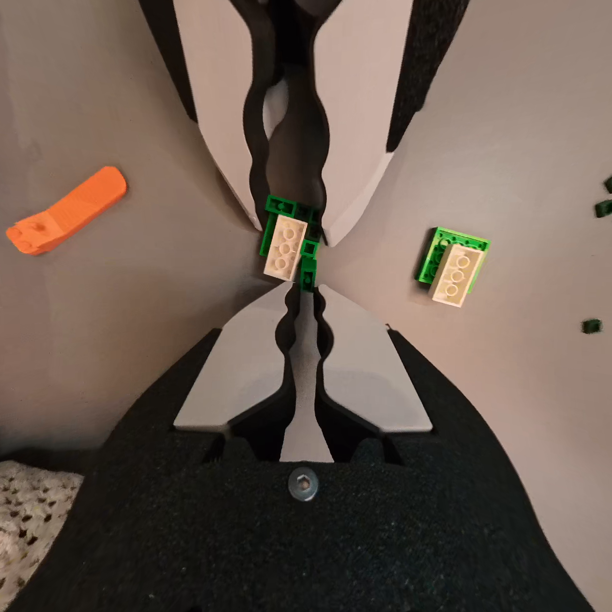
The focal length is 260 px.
**Question:** Seen from the camera, which is farther off, the surface at column 207, row 252 or the surface at column 378, row 129?
[1] the surface at column 378, row 129 [2] the surface at column 207, row 252
**Answer:** 2

**Question:** How far is the surface at column 112, row 36 from where the picture was taken?
[1] 5.1 inches [2] 2.6 inches [3] 1.3 inches
**Answer:** 1

**Question:** At what distance from the camera does the surface at column 205, row 25 appear?
[1] 1.5 inches [2] 3.2 inches
**Answer:** 2

**Question:** Estimate how far from the lens the surface at column 608, row 27 is.
[1] 5.0 inches [2] 9.3 inches
**Answer:** 1

**Question:** please estimate depth for the surface at column 453, row 307
[1] 1.5 inches [2] 6.4 inches [3] 3.0 inches [4] 0.7 inches
**Answer:** 2

**Question:** The surface at column 484, row 312 closer than 9 inches to the lens?
[1] No [2] Yes
**Answer:** 2

**Question:** Distance of the surface at column 453, row 307 relative to the surface at column 205, row 25?
[1] 6.8 inches [2] 13.8 inches
**Answer:** 1

